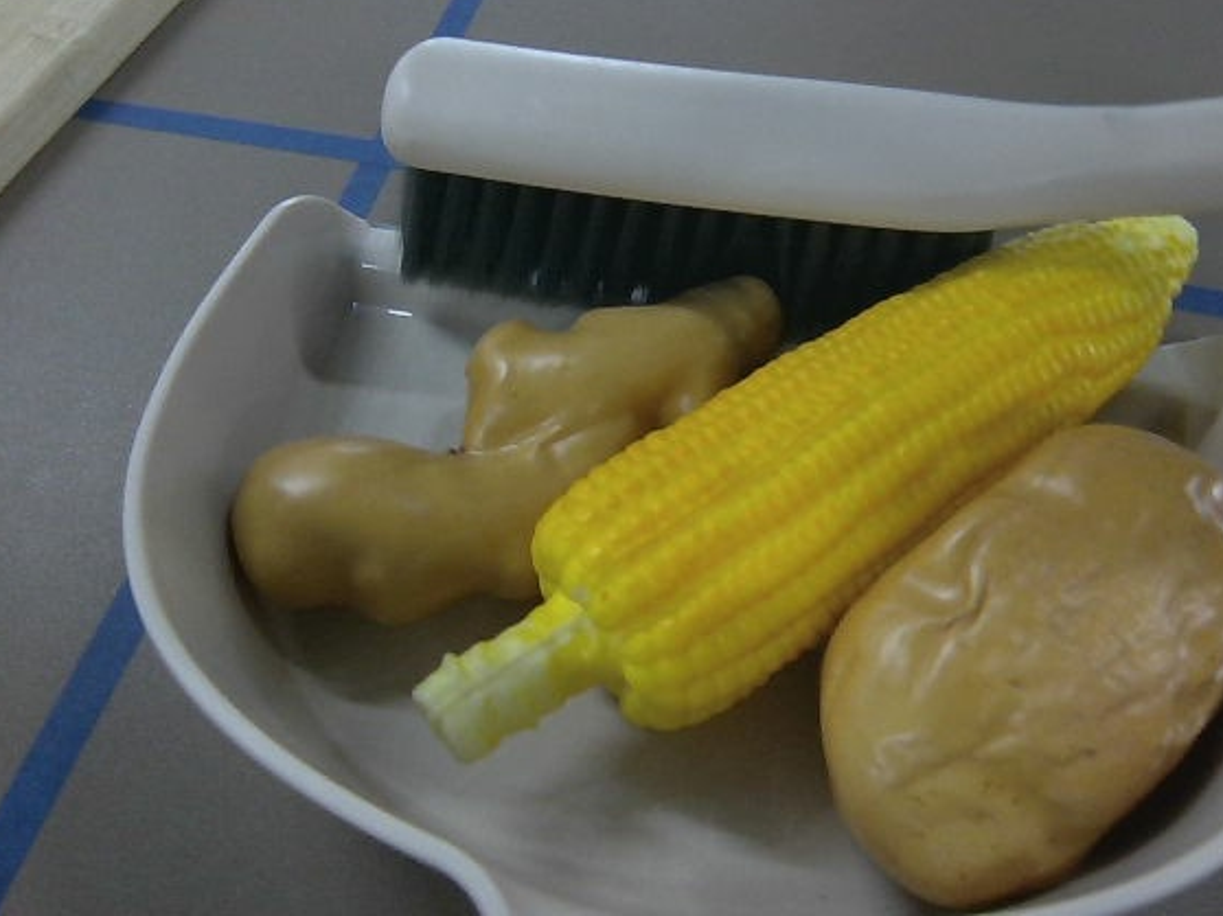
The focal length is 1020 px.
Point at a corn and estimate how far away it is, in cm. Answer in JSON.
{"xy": [711, 553], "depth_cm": 17.4}
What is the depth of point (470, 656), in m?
0.174
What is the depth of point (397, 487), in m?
0.195
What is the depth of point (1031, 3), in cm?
35.2
